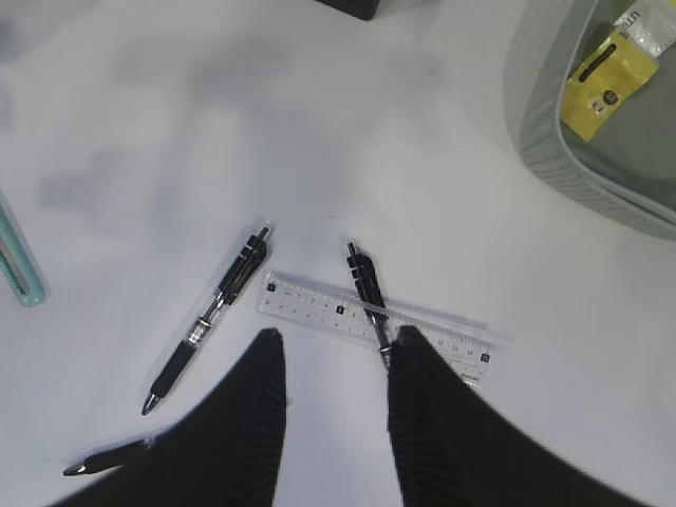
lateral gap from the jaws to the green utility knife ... left by 208 mm
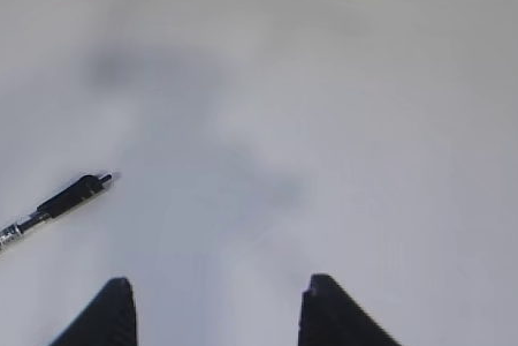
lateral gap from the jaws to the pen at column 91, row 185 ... left by 85 mm
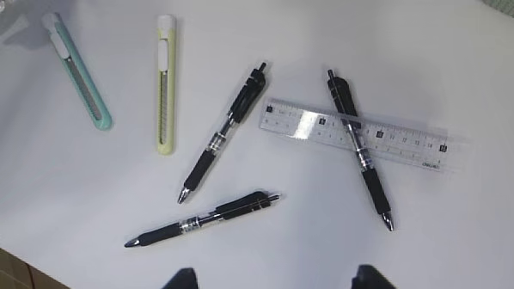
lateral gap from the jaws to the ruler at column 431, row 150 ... right by 136 mm
